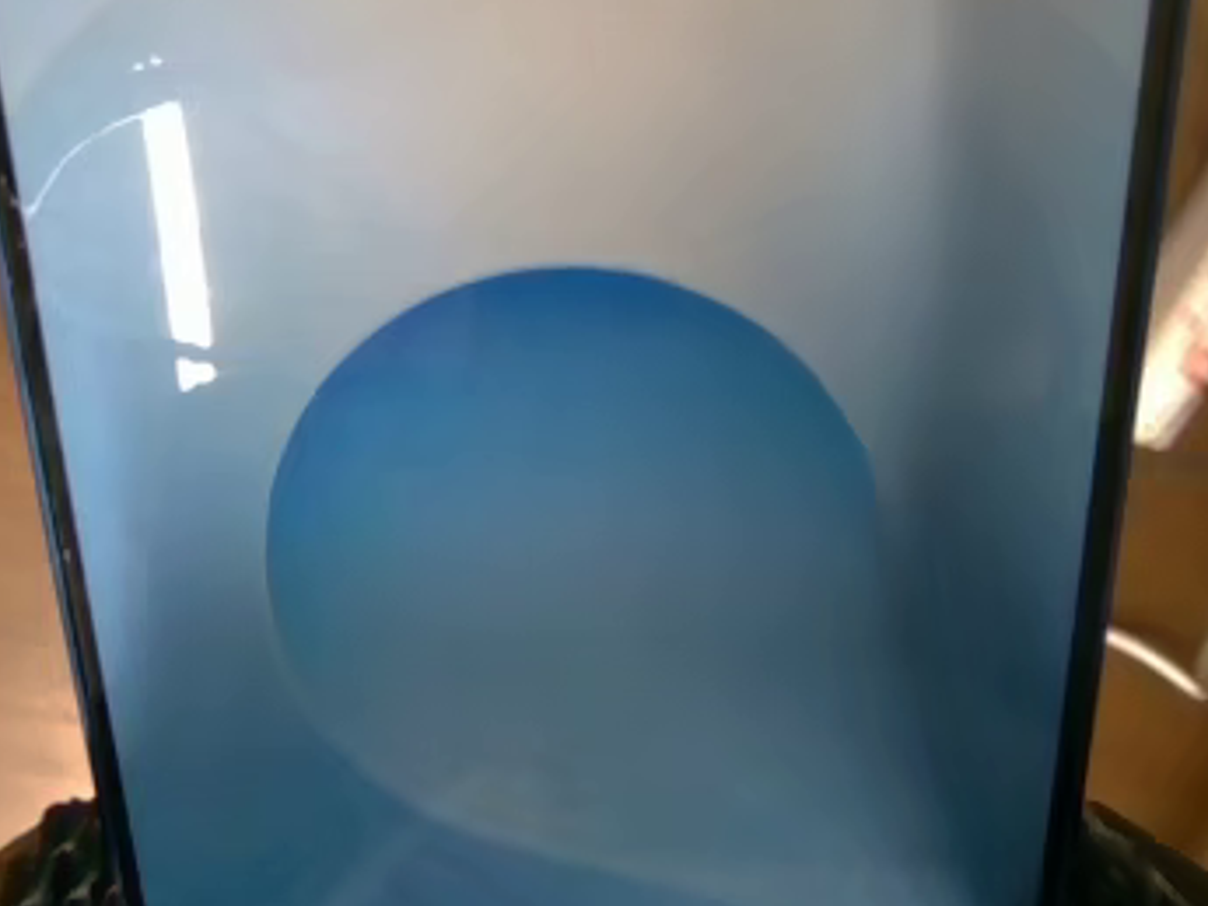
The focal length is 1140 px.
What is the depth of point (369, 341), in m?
0.07
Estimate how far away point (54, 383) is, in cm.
7.5
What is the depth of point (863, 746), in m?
0.08
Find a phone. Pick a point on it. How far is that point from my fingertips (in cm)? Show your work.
Where the fingertips would meet: pixel (586, 869), depth ≈ 9.5 cm
Phone: pixel (575, 166), depth ≈ 7.3 cm
Ahead = object depth - fingertip depth = 7.3 - 9.5 = -2.2 cm
Right of the fingertips ≈ 0.0 cm
Down from the fingertips ≈ -5.3 cm
Total distance = sqrt(ahead^2 + right^2 + down^2) = sqrt((-2.2)^2 + 0.0^2 + (-5.3)^2) = 5.7 cm
